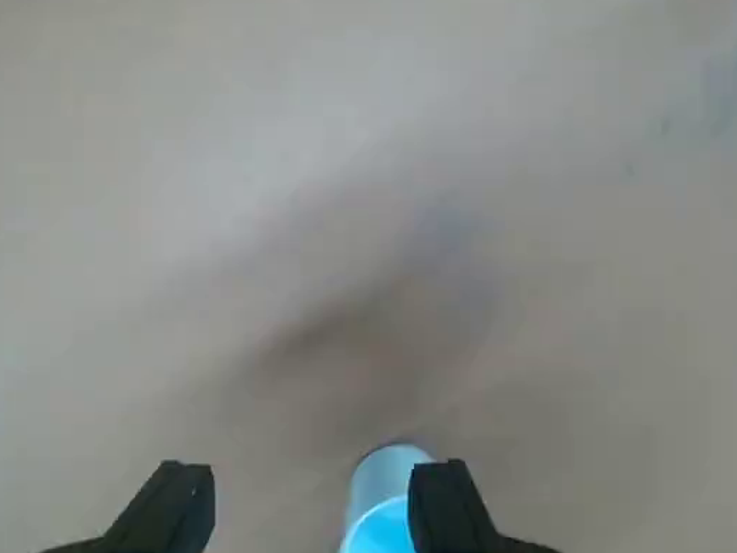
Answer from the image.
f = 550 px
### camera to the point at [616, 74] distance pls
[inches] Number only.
13.3

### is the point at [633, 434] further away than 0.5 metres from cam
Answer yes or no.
no

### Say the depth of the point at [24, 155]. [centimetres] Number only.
31.3

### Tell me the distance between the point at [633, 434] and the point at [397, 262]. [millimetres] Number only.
201

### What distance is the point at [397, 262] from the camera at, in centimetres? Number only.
34.1

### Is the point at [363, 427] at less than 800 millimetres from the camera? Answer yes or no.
yes

